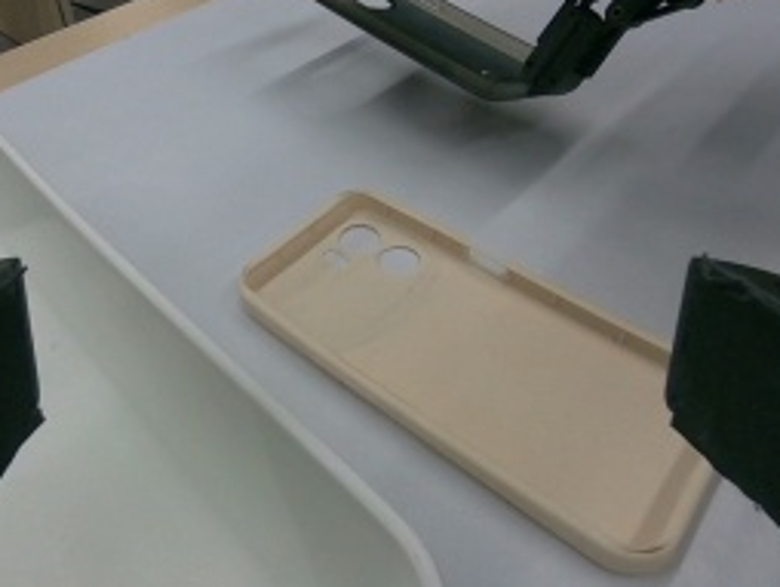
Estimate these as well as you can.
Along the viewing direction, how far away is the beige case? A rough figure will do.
approx. 0.23 metres
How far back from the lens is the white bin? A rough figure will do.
approx. 0.17 metres
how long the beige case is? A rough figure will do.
approx. 0.17 metres
